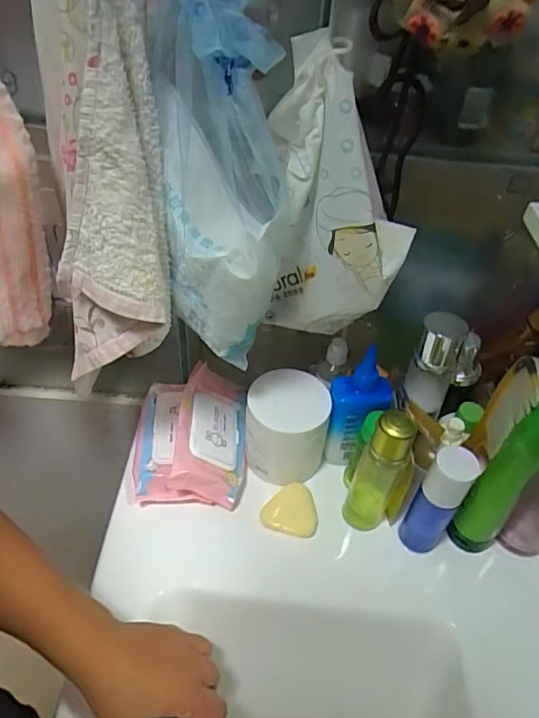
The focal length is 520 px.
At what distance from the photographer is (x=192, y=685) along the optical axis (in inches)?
17.25

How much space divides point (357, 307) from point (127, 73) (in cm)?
24.3

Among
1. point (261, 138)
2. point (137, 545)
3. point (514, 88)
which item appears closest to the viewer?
point (261, 138)

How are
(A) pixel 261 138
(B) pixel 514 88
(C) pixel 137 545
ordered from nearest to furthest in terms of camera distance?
1. (A) pixel 261 138
2. (B) pixel 514 88
3. (C) pixel 137 545

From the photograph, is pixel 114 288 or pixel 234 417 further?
pixel 234 417

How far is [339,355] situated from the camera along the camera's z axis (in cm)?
57.6

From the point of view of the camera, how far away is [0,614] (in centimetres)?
36.9

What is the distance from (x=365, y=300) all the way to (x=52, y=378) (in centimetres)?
43.4

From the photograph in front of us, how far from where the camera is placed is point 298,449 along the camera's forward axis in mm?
542

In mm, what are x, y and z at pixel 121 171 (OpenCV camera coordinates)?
(-101, -128, 356)

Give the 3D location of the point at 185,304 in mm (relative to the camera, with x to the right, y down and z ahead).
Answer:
(-72, -47, 448)

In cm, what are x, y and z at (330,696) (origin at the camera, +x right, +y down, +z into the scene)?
(6.0, 33.1, 51.2)

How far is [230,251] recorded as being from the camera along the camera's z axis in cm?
39.5

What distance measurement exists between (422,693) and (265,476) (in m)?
0.25

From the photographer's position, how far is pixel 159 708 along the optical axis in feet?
1.36

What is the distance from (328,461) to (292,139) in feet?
1.17

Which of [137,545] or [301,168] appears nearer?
[301,168]

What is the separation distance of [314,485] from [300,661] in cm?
18.1

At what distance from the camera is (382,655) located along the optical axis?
1.649 feet

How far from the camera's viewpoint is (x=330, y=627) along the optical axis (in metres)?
0.51

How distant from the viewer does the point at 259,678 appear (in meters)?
0.52

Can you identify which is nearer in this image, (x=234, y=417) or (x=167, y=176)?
(x=167, y=176)

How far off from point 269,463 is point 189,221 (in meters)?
0.28
